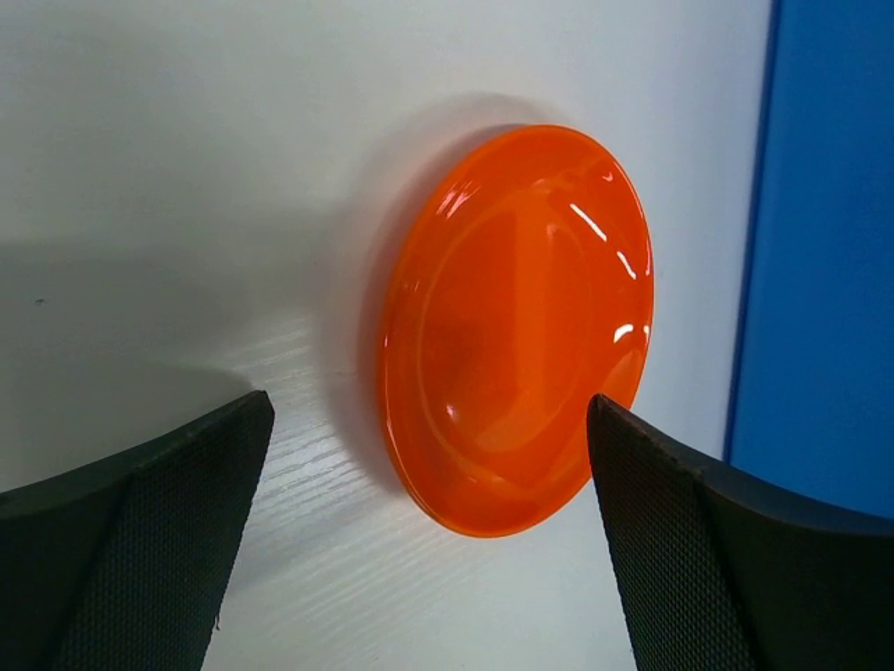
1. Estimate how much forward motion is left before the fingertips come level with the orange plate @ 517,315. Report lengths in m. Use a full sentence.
Moving straight along its axis, the tool tip reaches the level of the orange plate @ 517,315 after 0.056 m.
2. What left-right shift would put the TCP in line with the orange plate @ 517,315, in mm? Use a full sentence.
Measured sideways from the fingers, the position of the orange plate @ 517,315 is 32 mm to the right.
